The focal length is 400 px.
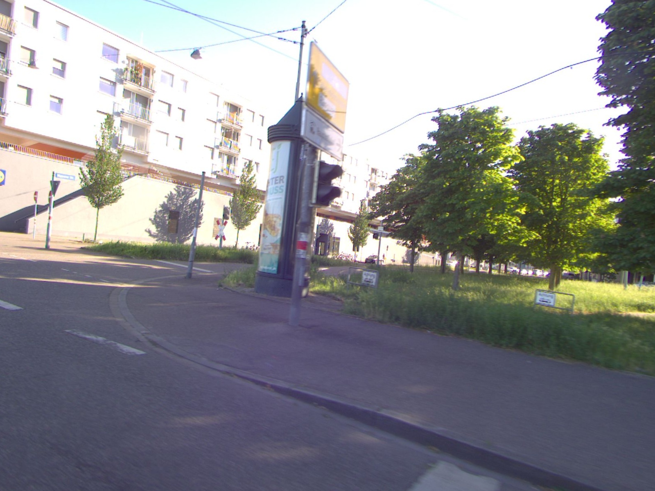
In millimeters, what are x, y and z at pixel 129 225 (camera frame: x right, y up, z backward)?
(-16861, 1649, -33959)

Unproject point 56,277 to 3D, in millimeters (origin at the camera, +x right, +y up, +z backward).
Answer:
(-7280, -824, -10639)

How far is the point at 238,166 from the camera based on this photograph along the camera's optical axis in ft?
156

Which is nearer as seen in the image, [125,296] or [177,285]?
[125,296]

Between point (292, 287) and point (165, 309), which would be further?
point (292, 287)

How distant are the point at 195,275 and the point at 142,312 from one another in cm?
849

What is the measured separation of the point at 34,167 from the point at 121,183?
22.3 ft

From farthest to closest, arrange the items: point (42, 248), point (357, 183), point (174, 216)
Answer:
point (357, 183) > point (174, 216) > point (42, 248)

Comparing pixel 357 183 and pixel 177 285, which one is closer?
pixel 177 285

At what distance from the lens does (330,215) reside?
71.5 meters

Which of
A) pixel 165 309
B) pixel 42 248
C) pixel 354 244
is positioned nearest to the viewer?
pixel 165 309

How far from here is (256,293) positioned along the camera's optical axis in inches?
426

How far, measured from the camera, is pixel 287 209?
34.8ft

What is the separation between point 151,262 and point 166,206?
20188mm

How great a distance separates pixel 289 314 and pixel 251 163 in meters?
34.6

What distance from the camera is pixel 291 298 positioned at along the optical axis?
34.8 feet

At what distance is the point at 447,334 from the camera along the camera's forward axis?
26.0 feet

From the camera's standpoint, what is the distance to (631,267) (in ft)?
38.8

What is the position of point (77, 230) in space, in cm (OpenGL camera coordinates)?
(-1907, 113, -3029)

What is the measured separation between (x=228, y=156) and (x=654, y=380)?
46240 mm

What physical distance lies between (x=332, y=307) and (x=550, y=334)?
197 inches

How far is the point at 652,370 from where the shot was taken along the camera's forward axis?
648cm

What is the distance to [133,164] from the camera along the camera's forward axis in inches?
1506
